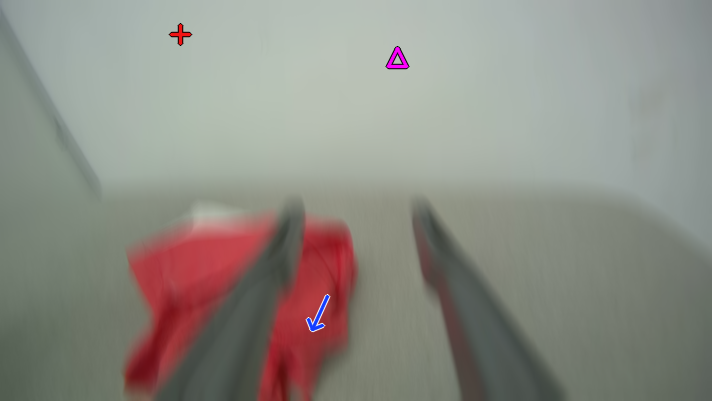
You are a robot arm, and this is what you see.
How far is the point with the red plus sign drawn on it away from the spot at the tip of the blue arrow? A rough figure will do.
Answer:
about 67 centimeters
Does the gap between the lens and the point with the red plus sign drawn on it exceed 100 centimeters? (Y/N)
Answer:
N
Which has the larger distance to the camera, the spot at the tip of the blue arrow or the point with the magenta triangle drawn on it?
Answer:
the point with the magenta triangle drawn on it
